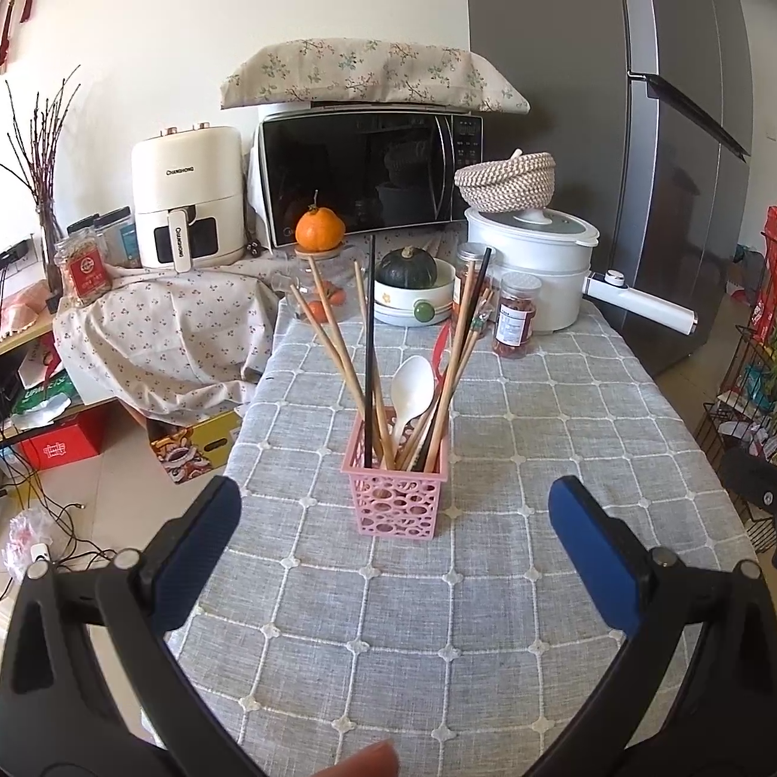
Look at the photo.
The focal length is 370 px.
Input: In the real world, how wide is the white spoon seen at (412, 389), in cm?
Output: 3.4 centimetres
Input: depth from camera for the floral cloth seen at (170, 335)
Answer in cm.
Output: 60.6 centimetres
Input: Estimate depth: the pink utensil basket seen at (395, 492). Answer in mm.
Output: 271 millimetres
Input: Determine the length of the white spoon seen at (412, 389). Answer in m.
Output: 0.070 metres
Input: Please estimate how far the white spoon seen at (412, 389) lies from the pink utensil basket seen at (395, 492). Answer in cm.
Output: 8.3 centimetres
